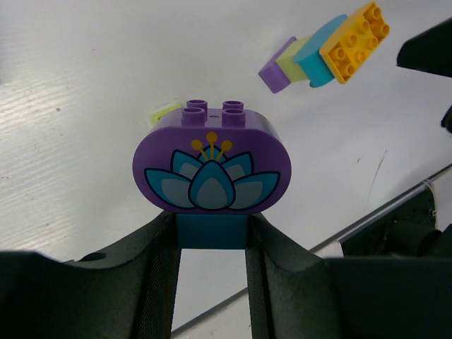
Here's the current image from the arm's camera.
Question: Would a block dropped immediately to the image-left of the lime green lego near 291,68 crowd the space between the lime green lego near 291,68 and the yellow brick near 361,33?
Answer: no

Question: If a scanner moves across this frame left to right, which of the yellow brick near 361,33 or the lime green lego near 291,68 gets scanned earlier?
Answer: the lime green lego

